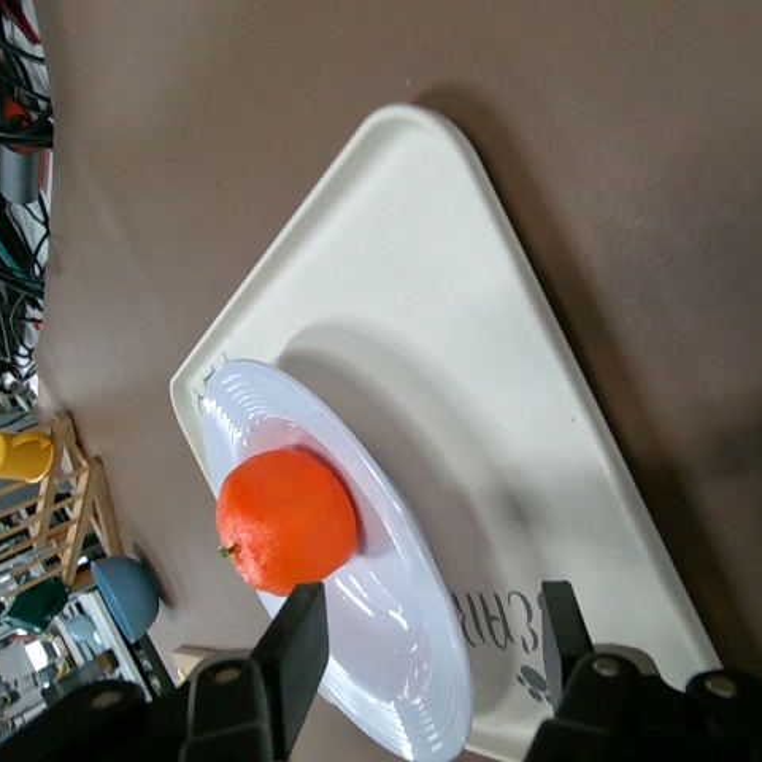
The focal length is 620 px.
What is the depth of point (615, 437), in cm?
19.4
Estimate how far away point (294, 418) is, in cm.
27.7
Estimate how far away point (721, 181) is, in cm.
14.5
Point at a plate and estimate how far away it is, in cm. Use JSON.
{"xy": [397, 673], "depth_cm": 30.9}
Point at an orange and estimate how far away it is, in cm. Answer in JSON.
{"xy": [284, 508], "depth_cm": 27.8}
